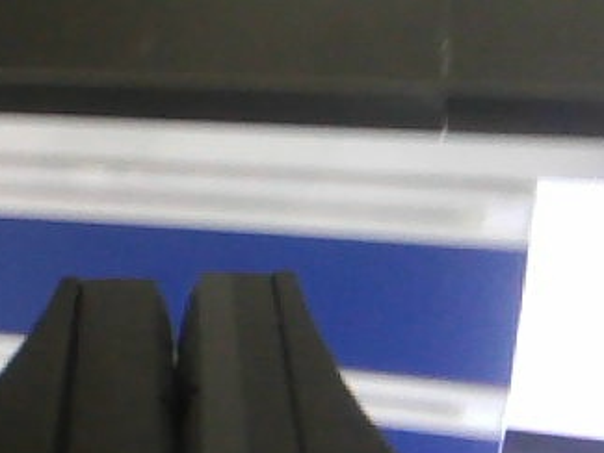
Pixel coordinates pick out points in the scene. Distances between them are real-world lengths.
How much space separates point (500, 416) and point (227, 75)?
0.890ft

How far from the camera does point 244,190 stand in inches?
17.64

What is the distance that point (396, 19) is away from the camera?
1.334ft

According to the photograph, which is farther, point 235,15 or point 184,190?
point 184,190

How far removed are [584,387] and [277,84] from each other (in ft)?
3.158

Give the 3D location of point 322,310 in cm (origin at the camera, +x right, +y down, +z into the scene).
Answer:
(1.0, 4.5, 50.5)

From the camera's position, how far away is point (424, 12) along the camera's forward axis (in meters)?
0.409

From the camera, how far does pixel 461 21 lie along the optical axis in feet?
1.322

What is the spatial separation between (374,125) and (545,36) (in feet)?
0.260

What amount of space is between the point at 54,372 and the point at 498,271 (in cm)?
39.1

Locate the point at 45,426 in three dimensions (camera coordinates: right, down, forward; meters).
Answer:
(-0.024, 0.018, 0.086)

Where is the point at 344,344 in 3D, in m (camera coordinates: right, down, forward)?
(0.022, 0.063, 0.521)

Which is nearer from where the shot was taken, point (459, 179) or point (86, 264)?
point (459, 179)

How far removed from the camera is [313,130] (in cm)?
39.5

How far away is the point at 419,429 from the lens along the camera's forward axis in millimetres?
562

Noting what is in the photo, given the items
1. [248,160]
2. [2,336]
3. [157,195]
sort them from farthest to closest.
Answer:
[2,336] > [157,195] > [248,160]

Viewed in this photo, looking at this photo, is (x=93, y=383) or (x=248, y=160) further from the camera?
(x=248, y=160)

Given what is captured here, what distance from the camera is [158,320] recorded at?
4.23 inches

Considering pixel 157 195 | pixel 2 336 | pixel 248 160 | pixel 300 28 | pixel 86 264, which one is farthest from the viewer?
pixel 2 336

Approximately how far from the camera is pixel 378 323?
19.89 inches

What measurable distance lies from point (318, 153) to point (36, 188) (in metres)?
0.153

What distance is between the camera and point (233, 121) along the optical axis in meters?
0.394

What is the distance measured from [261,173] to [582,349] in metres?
0.881
